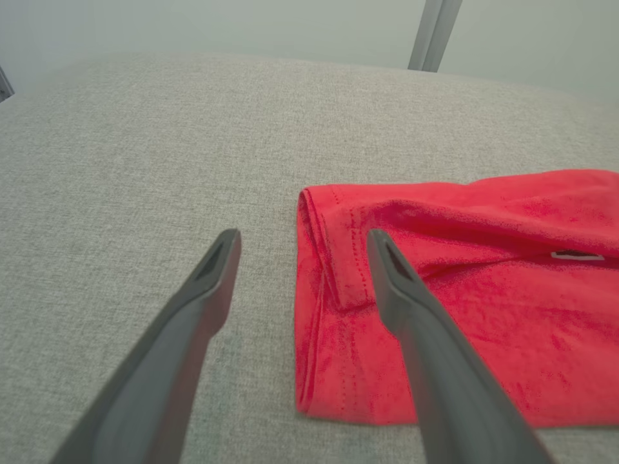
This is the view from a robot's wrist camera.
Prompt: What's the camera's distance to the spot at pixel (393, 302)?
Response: 8.2 cm

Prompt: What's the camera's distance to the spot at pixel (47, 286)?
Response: 14.6 cm

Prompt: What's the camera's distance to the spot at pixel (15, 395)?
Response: 11.9 cm

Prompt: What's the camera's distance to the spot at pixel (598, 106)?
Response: 33.7 cm

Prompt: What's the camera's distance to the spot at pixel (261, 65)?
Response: 34.5 cm

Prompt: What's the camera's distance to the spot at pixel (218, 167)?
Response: 20.8 cm

